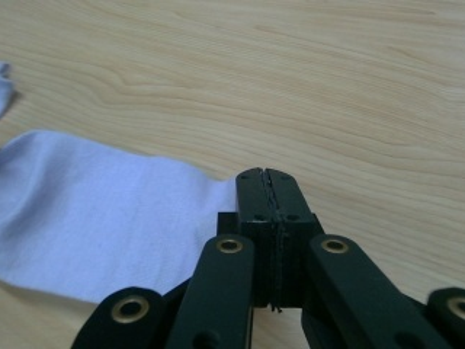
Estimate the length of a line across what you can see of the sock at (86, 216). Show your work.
Physical size: about 8.1 cm
Edge pixels: (68, 296), (103, 146)
Size in pixels = sqrt((103 - 68)^2 + (296 - 146)^2) = 154 px
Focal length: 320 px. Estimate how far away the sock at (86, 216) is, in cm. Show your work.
Depth = focal length * physical size / size in pixels = 320 * 8.1 / 154 = 16.8 cm
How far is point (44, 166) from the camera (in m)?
0.17
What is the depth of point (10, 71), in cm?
30.2
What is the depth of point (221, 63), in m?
0.27
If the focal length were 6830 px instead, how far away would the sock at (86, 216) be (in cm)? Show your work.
Depth = focal length * physical size / size in pixels = 6830 * 8.1 / 154 = 359.2 cm
